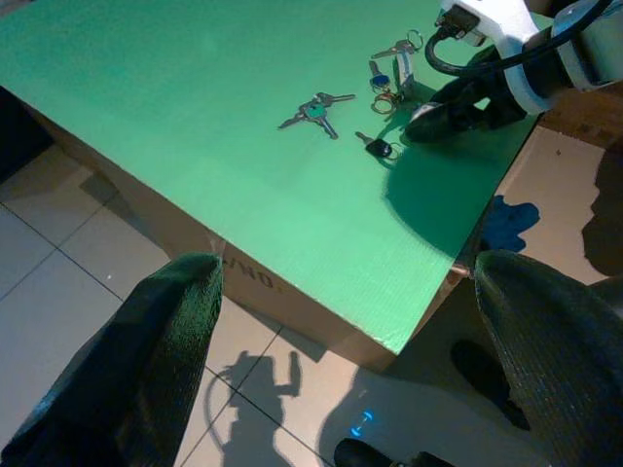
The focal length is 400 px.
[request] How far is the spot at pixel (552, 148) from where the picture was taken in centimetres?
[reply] roughly 100.0 centimeters
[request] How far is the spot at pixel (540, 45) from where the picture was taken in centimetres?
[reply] roughly 25.4 centimeters
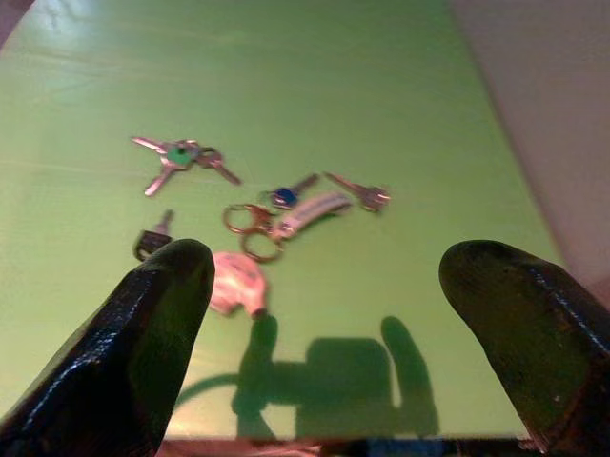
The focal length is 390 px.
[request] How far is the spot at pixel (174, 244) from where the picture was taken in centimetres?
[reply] roughly 9.6 centimeters
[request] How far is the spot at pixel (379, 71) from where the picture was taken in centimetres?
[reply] roughly 38.4 centimeters
